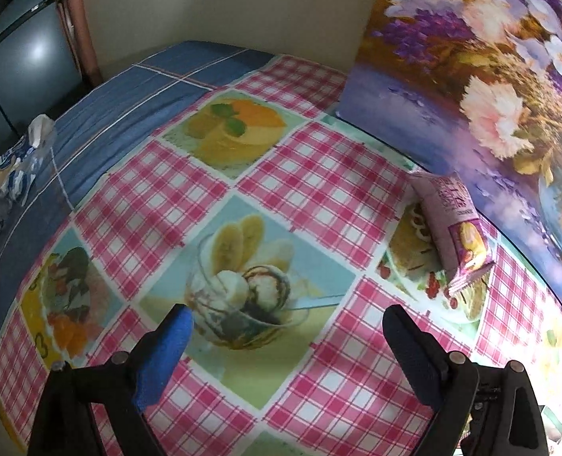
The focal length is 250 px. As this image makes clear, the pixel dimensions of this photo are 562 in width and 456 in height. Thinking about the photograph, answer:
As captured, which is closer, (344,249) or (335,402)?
(335,402)

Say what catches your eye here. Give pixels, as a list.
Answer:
- crumpled blue-white wrapper [13,165]

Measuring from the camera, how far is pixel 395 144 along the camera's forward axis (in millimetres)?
229

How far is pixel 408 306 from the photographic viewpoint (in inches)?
6.15

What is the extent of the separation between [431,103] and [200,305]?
26.5 centimetres

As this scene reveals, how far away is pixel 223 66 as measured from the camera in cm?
31.7

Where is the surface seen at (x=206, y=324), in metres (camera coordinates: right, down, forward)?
(-0.050, 0.064, 0.148)

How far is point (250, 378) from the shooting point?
0.435 ft

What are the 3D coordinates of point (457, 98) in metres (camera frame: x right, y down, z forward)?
(0.163, -0.124, 0.159)

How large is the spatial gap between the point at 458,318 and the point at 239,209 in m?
0.20

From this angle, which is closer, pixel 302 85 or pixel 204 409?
pixel 204 409

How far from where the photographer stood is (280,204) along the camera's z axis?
193 millimetres

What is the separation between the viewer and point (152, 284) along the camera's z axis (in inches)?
6.24

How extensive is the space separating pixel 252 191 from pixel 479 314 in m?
0.23

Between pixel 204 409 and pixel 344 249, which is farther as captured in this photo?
pixel 344 249

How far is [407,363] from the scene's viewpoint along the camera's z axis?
3.04 inches

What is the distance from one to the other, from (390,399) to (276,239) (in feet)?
0.47

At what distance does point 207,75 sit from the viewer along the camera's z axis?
0.30m
